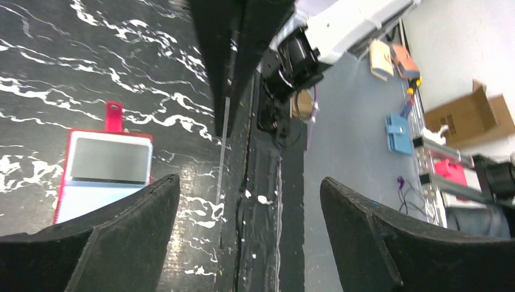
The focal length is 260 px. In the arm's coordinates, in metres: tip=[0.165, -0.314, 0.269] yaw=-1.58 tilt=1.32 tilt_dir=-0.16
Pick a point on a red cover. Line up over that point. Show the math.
Red cover: at (113, 128)
Going straight down, the gripper lands at: (160, 226)
Gap right in the picture: about -0.082 m
Gap up in the picture: about 0.127 m
Picture right, in the arm's axes = (cos(yaw), sin(yaw)) = (cos(-1.58), sin(-1.58)) = (-0.009, -1.000)
Picture up, in the arm's axes = (-sin(yaw), cos(yaw)) = (1.000, -0.009)
Move = gap right * picture right + gap up * picture up = -0.082 * (-0.009, -1.000) + 0.127 * (1.000, -0.009) = (0.128, 0.081) m
Goal = tip + move = (0.165, -0.314) + (0.128, 0.081) = (0.293, -0.233) m
Distance to move = sqrt(0.128^2 + 0.081^2) = 0.151 m
Lined up before the move (within 0.02 m)? 0.151 >= 0.02, so no
